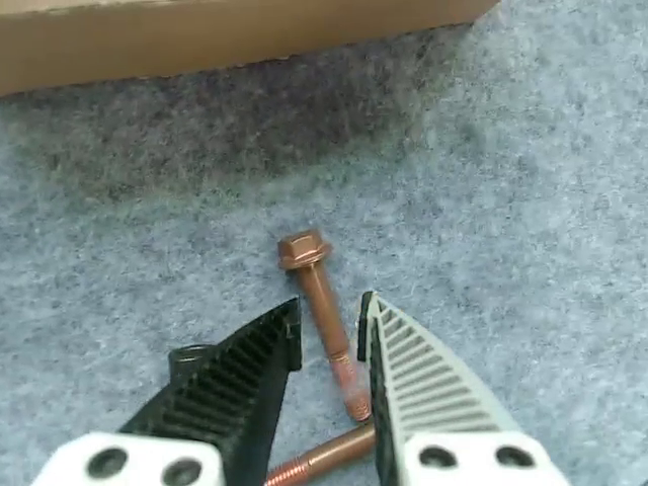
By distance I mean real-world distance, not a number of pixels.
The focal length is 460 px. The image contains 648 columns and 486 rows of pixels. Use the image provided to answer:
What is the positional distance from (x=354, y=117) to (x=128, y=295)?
104 mm

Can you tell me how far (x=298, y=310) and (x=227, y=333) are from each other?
52 mm

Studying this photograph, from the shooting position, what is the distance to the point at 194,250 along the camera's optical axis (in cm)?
16.3

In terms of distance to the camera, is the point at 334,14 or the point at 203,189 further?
the point at 203,189

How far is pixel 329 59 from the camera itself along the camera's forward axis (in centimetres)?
17.0

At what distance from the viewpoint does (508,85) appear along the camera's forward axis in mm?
182

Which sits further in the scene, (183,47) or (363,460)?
(363,460)

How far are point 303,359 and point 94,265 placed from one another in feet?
0.265

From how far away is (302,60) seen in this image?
0.168m

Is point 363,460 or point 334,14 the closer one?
point 334,14

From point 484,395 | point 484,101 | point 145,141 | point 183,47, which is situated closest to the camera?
point 484,395

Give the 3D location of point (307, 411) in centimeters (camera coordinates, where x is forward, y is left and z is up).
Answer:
(17.2, 0.6, -6.3)

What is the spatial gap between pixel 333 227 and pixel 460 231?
5.1cm

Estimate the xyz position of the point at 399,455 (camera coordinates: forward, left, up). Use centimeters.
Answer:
(7.4, -1.2, -3.4)

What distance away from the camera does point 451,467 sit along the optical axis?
0.239 feet

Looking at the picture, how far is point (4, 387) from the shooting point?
0.153m

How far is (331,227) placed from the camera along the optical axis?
17.2 cm

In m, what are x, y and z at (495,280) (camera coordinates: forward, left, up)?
(0.184, -0.069, -0.015)

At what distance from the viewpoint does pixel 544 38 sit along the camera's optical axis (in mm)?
183

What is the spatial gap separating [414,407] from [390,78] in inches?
5.05

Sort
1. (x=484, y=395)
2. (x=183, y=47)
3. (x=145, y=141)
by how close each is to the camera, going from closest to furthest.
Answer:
(x=484, y=395), (x=183, y=47), (x=145, y=141)

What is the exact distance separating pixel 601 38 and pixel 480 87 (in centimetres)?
5.8

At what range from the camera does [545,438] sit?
0.622ft
